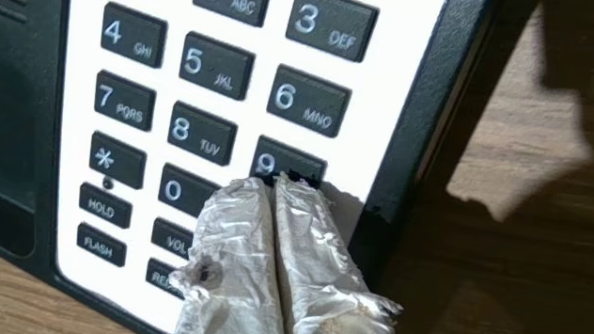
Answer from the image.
### I'm trying to figure out if the surface at (278, 312) or the surface at (278, 103) is closer to the camera. Which?
surface at (278, 312)

### I'm trying to figure out if the surface at (123, 254) or the surface at (238, 119) is closer to the camera. Which?
surface at (238, 119)

### Find the depth of the surface at (447, 105). In centimetres, please. No need to be exact.
11

### how far away is the surface at (371, 255) from the camera in this shot
In centimetres, please. No need to be exact.
12

### Tell me the distance from the camera to the surface at (273, 7). In centimetres, please. No need to be exact.
11

### Length of the straight line joining the surface at (447, 105) and the surface at (278, 312)? In centimetres, please. No need to be exact.
5

### If you measured straight from the surface at (278, 103) to the surface at (238, 119) with a ruler, what would you get? In centimetres, please. No need to be exact.
1

